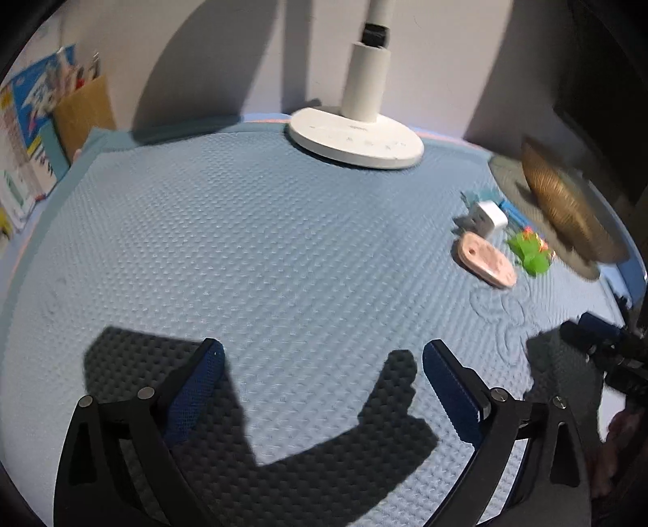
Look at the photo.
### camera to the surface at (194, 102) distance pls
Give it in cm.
26.5 centimeters

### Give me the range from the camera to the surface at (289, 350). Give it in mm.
115 millimeters

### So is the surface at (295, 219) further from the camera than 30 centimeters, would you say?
no

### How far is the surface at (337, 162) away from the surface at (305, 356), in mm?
177 millimeters

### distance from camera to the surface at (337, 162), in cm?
21.8 centimeters

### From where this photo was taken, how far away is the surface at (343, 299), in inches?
5.3 inches

